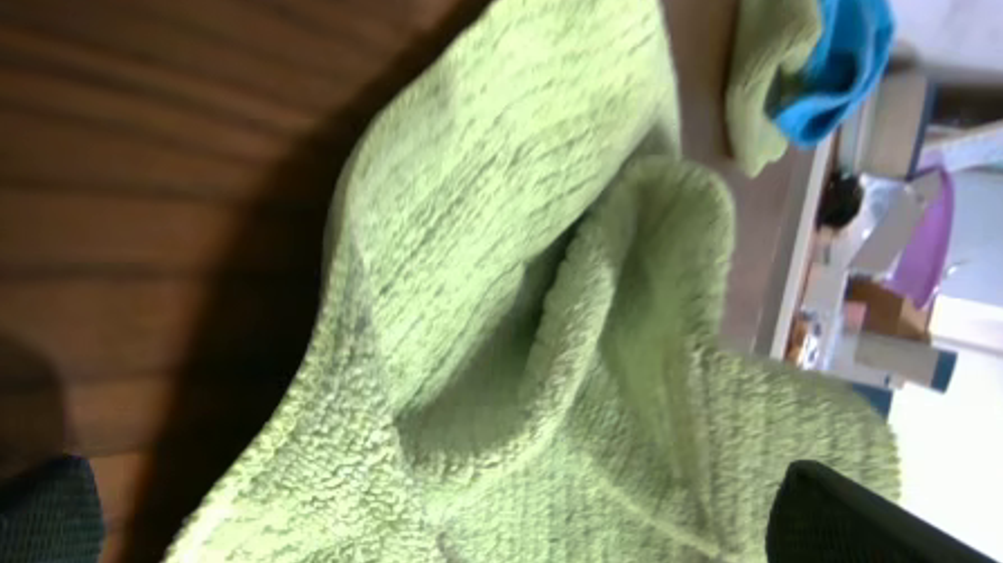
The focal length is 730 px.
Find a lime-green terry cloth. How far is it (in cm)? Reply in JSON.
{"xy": [777, 19], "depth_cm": 39.1}
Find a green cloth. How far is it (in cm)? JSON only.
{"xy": [573, 481], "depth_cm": 22.5}
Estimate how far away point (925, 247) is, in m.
1.455
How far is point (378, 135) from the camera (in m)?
0.137
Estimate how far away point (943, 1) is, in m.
0.825
